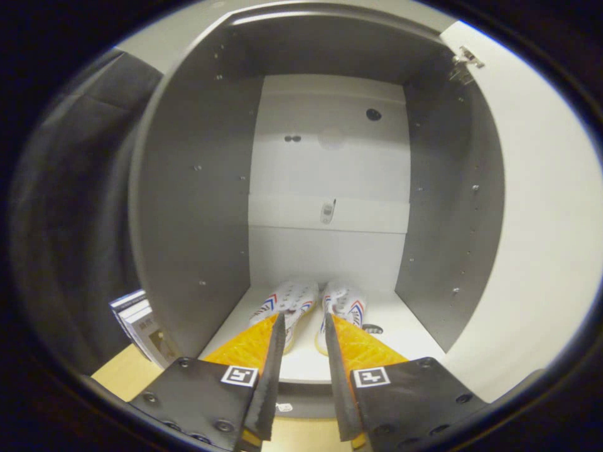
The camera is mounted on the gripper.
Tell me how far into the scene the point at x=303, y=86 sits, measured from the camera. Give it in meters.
Roughly 0.372 meters.

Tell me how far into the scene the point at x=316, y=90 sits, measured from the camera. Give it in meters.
Roughly 0.372 meters.

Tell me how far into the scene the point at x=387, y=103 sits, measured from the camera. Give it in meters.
Roughly 0.365 meters.

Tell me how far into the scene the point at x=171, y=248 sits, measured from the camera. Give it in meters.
Roughly 0.181 meters.

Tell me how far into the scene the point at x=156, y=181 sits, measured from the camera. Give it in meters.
Roughly 0.150 meters.

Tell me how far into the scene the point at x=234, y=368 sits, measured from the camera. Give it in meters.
Roughly 0.066 meters.

